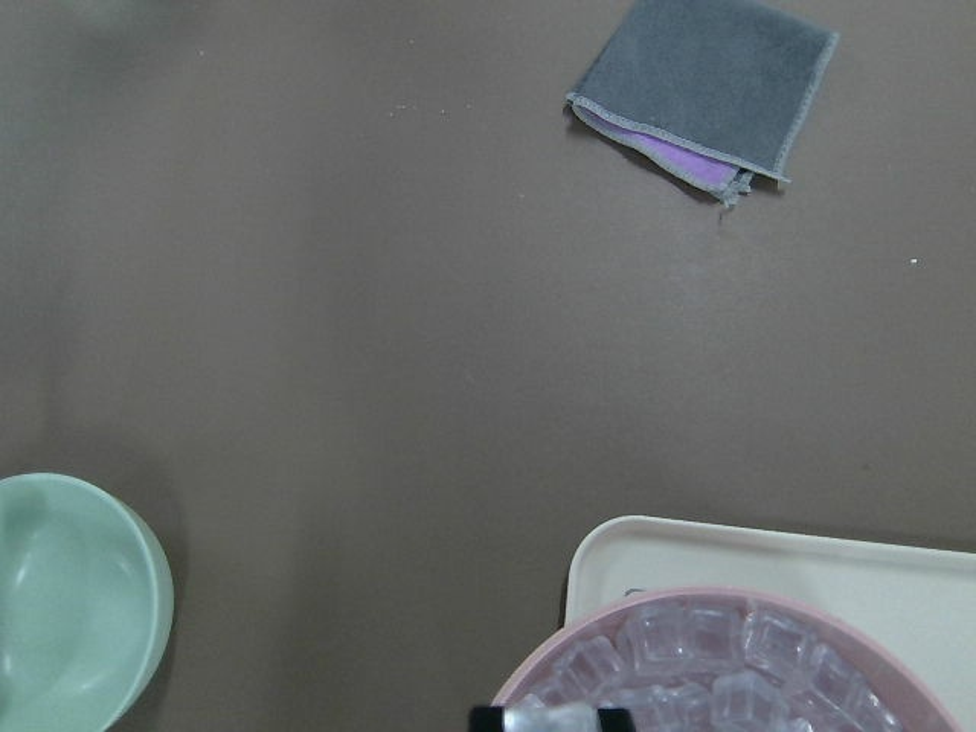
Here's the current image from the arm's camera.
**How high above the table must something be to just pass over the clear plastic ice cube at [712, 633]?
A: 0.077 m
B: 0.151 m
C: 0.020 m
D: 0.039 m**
A

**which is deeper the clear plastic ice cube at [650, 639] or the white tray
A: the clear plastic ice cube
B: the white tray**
B

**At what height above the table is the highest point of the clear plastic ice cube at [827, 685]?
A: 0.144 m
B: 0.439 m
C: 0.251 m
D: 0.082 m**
D

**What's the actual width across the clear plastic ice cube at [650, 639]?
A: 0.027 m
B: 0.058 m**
A

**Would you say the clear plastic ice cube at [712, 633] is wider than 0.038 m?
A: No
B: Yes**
A

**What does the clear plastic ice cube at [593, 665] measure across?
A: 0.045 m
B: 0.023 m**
B

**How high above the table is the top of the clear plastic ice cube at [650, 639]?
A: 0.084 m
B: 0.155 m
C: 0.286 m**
A

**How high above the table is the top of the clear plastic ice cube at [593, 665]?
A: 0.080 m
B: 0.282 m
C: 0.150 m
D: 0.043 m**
A

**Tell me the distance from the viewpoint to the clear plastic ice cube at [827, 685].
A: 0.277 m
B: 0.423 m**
A

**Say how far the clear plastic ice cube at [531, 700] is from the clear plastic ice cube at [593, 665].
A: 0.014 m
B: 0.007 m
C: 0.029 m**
C

